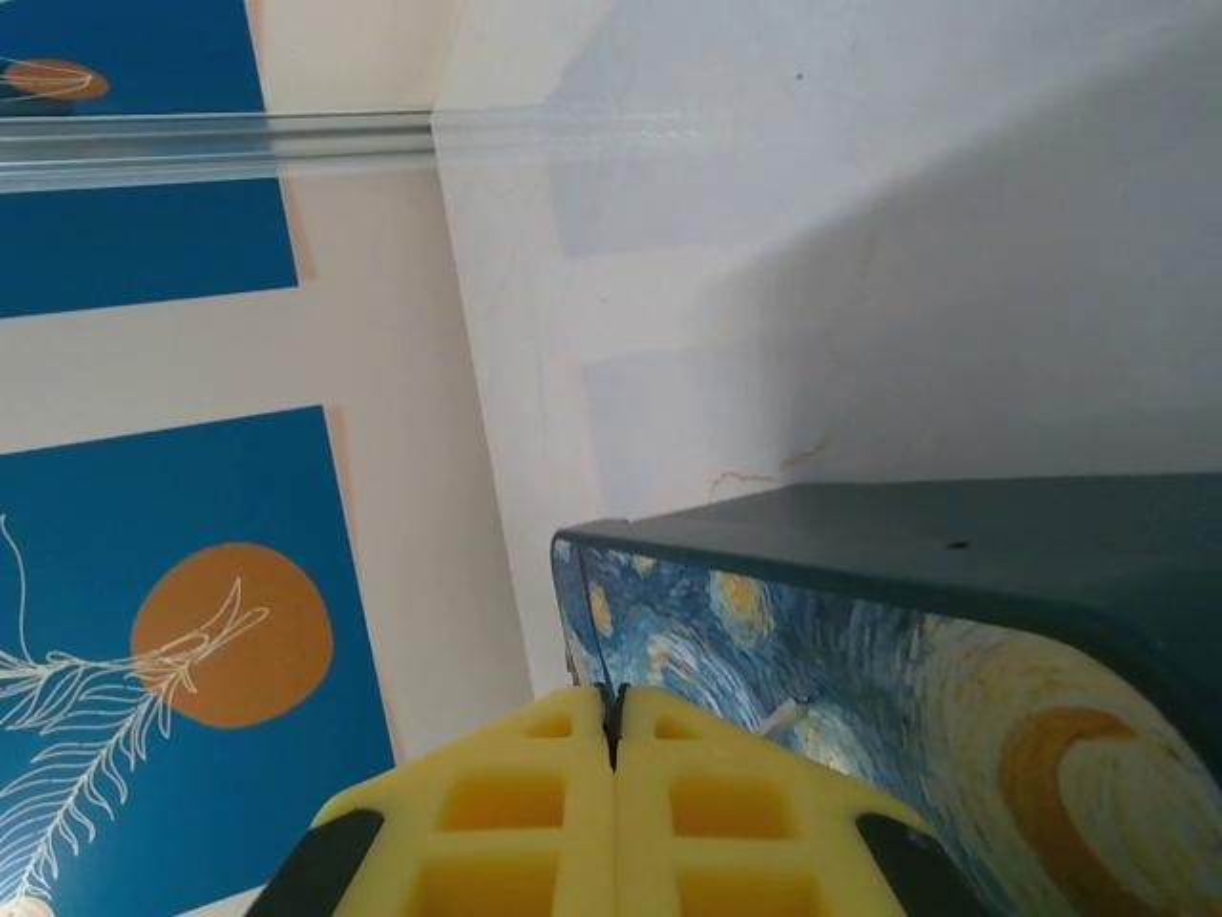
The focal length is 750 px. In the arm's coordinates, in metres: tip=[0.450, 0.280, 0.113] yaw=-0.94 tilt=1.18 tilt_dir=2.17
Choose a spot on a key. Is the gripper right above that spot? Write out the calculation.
Key: pixel (610, 700)
Going straight down, the gripper lands at: (1151, 563)
Gap right in the picture ≈ 0.004 m
Gap up in the picture ≈ 0.009 m, after correcting for the viewing angle (in raw pixels, the point is below the landing spot)
Picture right, in the arm's axes = (cos(yaw), sin(yaw)) = (cos(-0.94), sin(-0.94)) = (0.590, -0.808)
Picture up, in the arm's axes = (-sin(yaw), cos(yaw)) = (0.808, 0.590)
Move = gap right · picture right + gap up · picture up = 0.004 · (0.590, -0.808) + 0.009 · (0.808, 0.590) = (0.010, 0.002) m
New position = tip + move = (0.450, 0.280) + (0.010, 0.002) = (0.460, 0.282) m
Distance to move = √(0.010² + 0.002²) = 0.010 m
Lined up (within 0.02 m)? 0.010 < 0.02, so yes
